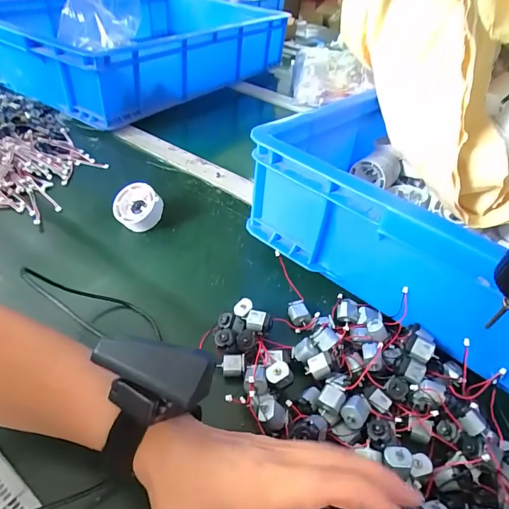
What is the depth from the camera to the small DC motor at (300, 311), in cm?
37.9
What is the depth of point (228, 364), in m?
0.329
